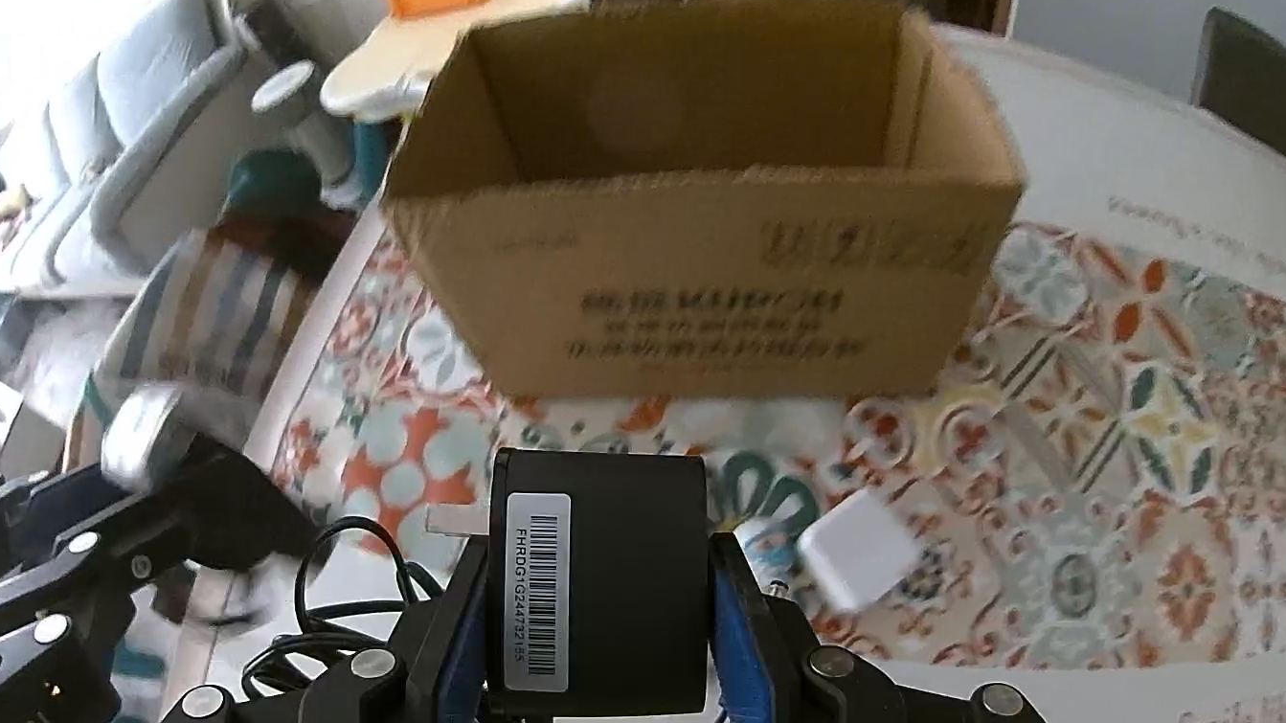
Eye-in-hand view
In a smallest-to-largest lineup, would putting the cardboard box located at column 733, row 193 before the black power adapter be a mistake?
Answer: yes
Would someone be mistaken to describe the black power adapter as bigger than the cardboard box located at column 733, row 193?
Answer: yes
